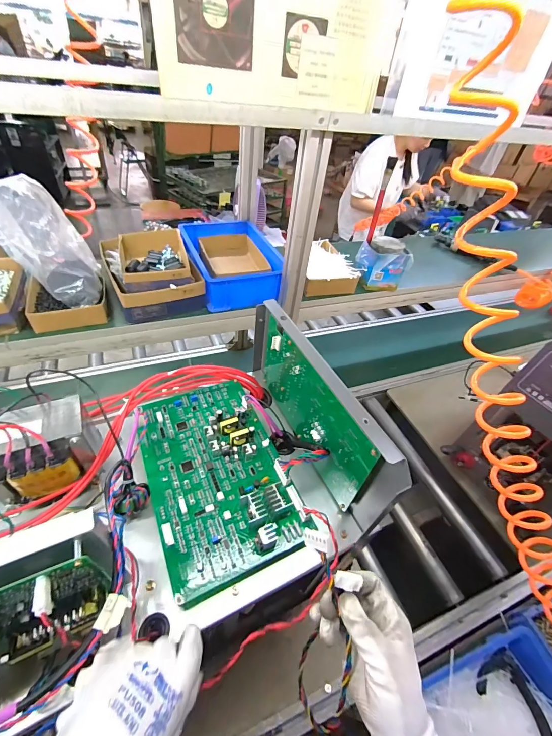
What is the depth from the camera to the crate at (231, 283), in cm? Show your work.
Edge pixels: (188, 258), (283, 258)
Real size parallel to the image plane ≈ 23.8 cm
Size in pixels = 283 - 188 = 95 px
Focal length ≈ 320 px
Distance from the camera = focal length × real size / size in pixels = 320 × 23.8 / 95 = 80.2 cm
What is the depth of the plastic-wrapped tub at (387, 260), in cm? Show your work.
Edge pixels: (355, 262), (413, 262)
Real size parallel to the image plane ≈ 15.3 cm
Size in pixels = 413 - 355 = 58 px
Distance from the camera = focal length × real size / size in pixels = 320 × 15.3 / 58 = 84.4 cm
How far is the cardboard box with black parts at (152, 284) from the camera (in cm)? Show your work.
Edge pixels: (138, 232), (170, 318)
Real size parallel to the image plane ≈ 20.6 cm
Size in pixels = √((170 - 138)² + (318 - 232)²) = 92 px
Distance from the camera = focal length × real size / size in pixels = 320 × 20.6 / 92 = 71.7 cm
